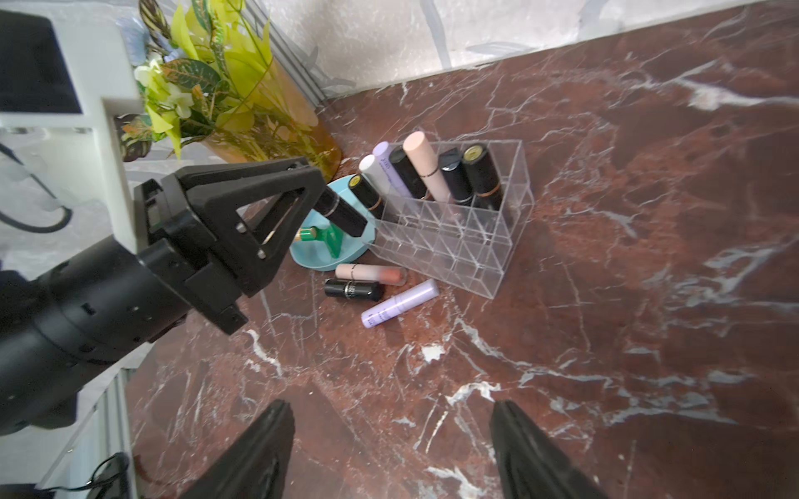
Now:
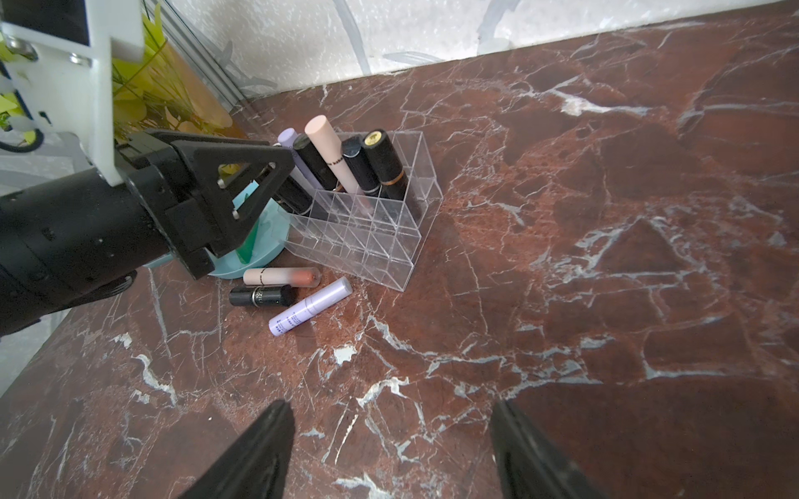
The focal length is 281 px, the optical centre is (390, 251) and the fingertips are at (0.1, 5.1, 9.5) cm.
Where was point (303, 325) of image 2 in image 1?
[391, 321]
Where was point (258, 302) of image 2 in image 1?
[350, 295]
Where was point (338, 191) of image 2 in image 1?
[426, 199]
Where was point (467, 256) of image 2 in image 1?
[565, 267]
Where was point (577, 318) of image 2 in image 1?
[705, 347]
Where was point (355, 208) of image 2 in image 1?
[442, 216]
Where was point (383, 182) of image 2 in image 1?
[479, 194]
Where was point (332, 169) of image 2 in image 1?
[424, 180]
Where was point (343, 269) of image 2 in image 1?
[428, 272]
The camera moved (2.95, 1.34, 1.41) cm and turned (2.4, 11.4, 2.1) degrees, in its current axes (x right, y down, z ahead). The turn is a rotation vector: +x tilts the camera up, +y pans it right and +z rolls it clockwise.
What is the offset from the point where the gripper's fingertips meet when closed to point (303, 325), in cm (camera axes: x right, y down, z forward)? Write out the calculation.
Same point in image 1: (391, 321)
Lens distortion: small
Corrected for the turn = (391, 321) rotated by (-2.4, -11.4, -2.1) degrees = (337, 336)
Parallax in x = 337 - 303 = 34 px
Pixels from centre = 337 - 390 = -53 px
Depth = (focal length × move right - pixels from centre × move ahead) / parallax = (281 × 2.95 - (-53) × 1.41) / 34 = (828.95 - (-74.73)) / 34 = 903.68 / 34 = 26.6 cm
Right of the camera ≈ -8.2 cm
Down from the camera ≈ 6.6 cm
Offset = (right, down, depth) - fingertips = (-8.2, 6.6, 26.6) - (0.1, 5.1, 9.5) = (-8.3, 1.5, 17.1) cm
Is that point where the fingertips would close? no
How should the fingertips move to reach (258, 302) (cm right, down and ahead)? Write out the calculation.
Same point in image 1: (350, 295)
Lens distortion: small
Corrected for the turn = (350, 295) rotated by (-2.4, -11.4, -2.1) degrees = (292, 312)
Parallax in x = 292 - 258 = 34 px
Pixels from centre = 292 - 390 = -98 px
Depth = (focal length × move right - pixels from centre × move ahead) / parallax = (281 × 2.95 - (-98) × 1.41) / 34 = (828.95 - (-138.18)) / 34 = 967.13 / 34 = 28.4 cm
Right of the camera ≈ -13.3 cm
Down from the camera ≈ 4.8 cm
Offset = (right, down, depth) - fingertips = (-13.3, 4.8, 28.4) - (0.1, 5.1, 9.5) = (-13.4, -0.3, 18.9) cm
Is that point where the fingertips would close? no
